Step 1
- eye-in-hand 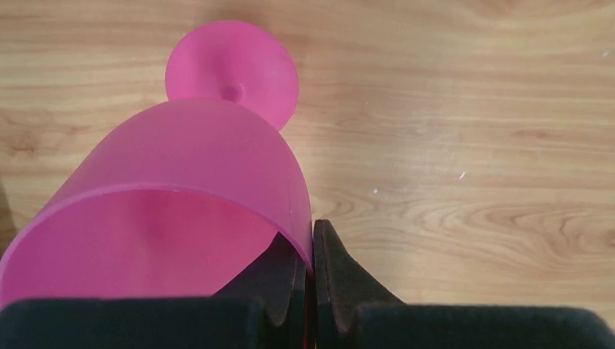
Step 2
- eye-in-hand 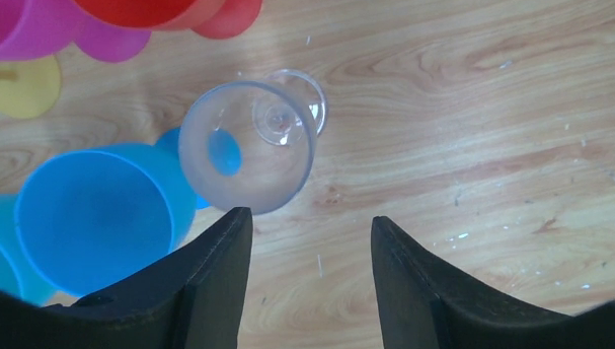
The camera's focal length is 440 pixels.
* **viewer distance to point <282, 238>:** 40 cm
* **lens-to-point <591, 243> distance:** 39 cm
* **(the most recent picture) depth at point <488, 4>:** 35 cm
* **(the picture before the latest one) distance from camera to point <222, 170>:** 10 cm
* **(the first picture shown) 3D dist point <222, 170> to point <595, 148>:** 31 cm
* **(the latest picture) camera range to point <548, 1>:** 35 cm
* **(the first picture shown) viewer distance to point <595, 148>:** 31 cm
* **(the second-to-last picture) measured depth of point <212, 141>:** 12 cm
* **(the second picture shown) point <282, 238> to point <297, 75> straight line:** 15 cm
